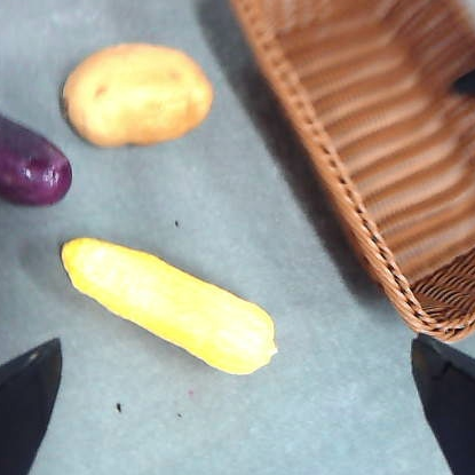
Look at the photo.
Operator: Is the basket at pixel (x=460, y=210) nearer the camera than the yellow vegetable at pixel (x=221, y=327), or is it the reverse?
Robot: yellow vegetable
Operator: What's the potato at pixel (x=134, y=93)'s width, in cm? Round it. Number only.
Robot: 6
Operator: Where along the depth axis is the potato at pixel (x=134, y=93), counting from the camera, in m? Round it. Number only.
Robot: 0.31
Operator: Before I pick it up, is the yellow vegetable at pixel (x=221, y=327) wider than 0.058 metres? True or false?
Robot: false
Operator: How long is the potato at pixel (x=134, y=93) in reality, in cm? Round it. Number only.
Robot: 9
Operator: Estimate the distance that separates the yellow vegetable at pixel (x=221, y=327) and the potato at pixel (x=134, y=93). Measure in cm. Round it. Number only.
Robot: 15
